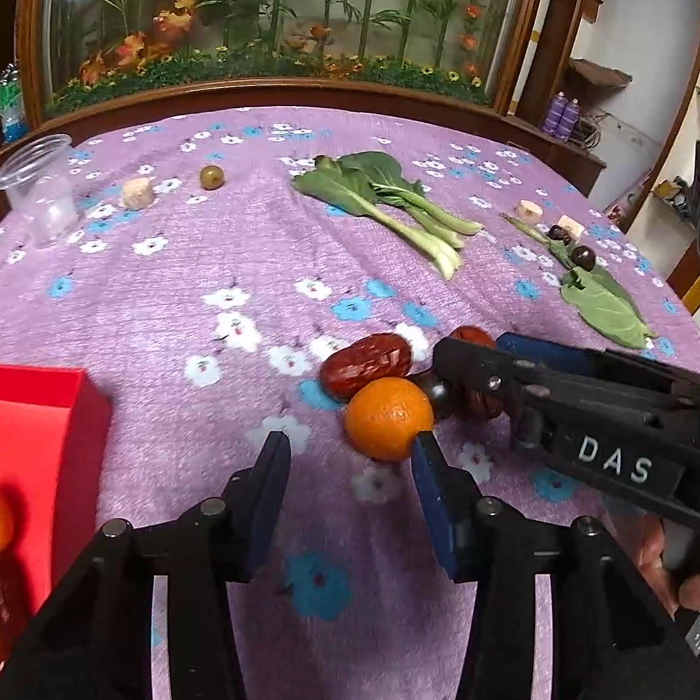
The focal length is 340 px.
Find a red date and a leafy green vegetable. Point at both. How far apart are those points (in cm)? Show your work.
Red date: at (372, 358), depth ≈ 15.0 cm
Leafy green vegetable: at (610, 315), depth ≈ 23.3 cm
Offset in the image plane ≈ 21.7 cm
Depth offset = 23.3 - 15.0 = 8.3 cm
Total distance = √(offset in the image plane² + depth offset²) = √(21.7² + 8.3²) = 23.2 cm
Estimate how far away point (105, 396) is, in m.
0.139
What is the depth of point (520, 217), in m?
0.330
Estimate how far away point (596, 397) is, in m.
0.071
